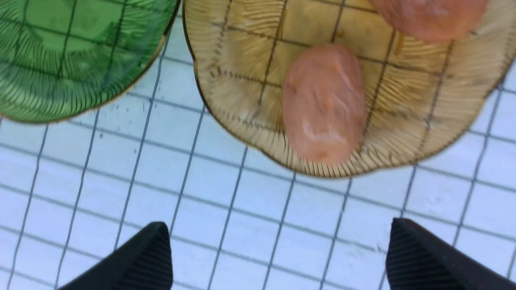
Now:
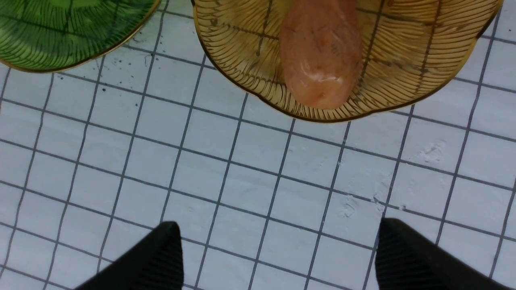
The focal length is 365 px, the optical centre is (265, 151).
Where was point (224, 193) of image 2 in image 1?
[225, 240]
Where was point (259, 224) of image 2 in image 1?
[261, 271]
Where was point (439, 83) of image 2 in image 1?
[446, 138]
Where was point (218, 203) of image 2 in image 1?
[219, 250]
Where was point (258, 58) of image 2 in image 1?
[260, 106]
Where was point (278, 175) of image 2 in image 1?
[280, 223]
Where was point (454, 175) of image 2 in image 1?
[458, 225]
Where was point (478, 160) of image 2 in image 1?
[483, 211]
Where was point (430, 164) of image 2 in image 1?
[434, 215]
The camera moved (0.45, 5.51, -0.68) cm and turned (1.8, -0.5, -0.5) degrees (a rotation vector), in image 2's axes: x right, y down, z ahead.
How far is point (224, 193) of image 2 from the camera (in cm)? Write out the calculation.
Match in image 1: (225, 240)
Lens distortion: small
Without the rotation = (225, 240) rotated by (-1.8, 0.5, 0.5) degrees = (227, 252)
Parallax in y = 252 - 193 = 59 px
Pixels from centre = 252 - 151 = 101 px
Depth = (focal length * move down - pixels from centre * move ahead) / parallax = (365 * 5.51 - 101 * (-0.68)) / 59 = (2011.15 - (-68.68)) / 59 = 2079.83 / 59 = 35.3 cm
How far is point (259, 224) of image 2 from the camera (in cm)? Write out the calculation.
Match in image 1: (261, 271)
Lens distortion: small
Without the rotation = (261, 271) rotated by (-1.8, 0.5, 0.5) degrees = (263, 284)
Parallax in y = 284 - 224 = 60 px
Pixels from centre = 284 - 151 = 133 px
Depth = (focal length * move down - pixels from centre * move ahead) / parallax = (365 * 5.51 - 133 * (-0.68)) / 60 = (2011.15 - (-90.44)) / 60 = 2101.59 / 60 = 35.0 cm
